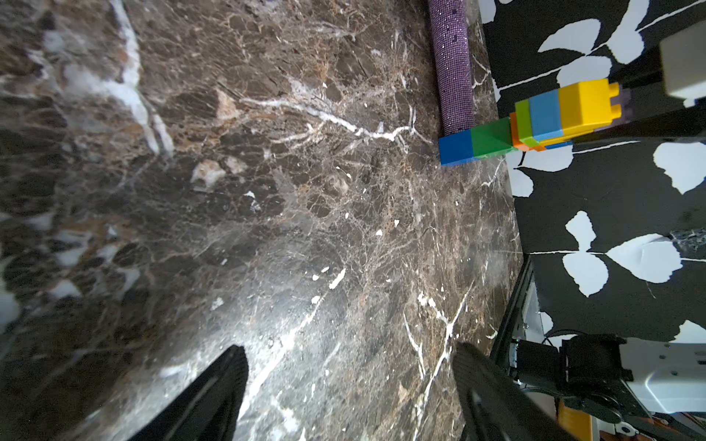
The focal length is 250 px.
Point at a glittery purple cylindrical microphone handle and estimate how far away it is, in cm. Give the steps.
Position in the image: (449, 32)
Opposite edges: (436, 68), (470, 65)
Size in pixels = √((470 - 436)² + (68 - 65)²) = 34 px
Real size ≈ 4.0 cm
Depth = focal length · real size / size in pixels = 250 · 4.0 / 34 = 29.4 cm
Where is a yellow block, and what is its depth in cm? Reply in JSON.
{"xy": [589, 112], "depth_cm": 18.9}
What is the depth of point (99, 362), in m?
0.091
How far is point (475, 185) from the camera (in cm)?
40.1
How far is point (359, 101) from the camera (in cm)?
21.0
